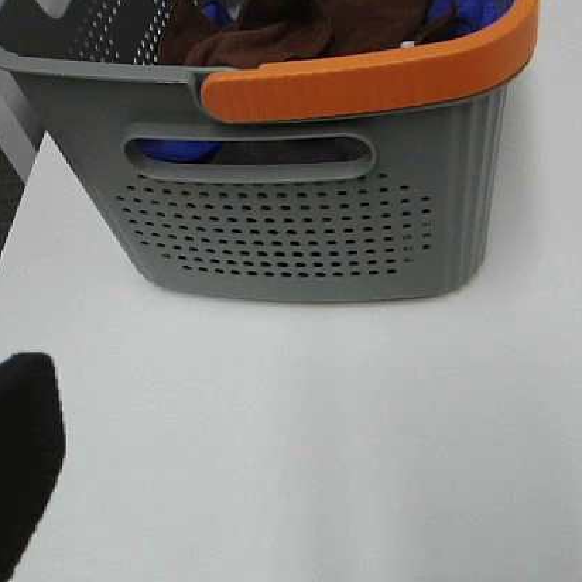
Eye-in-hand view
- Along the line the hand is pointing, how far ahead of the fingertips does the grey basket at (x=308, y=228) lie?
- 24.0 cm.
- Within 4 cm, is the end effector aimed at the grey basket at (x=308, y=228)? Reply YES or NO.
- NO.
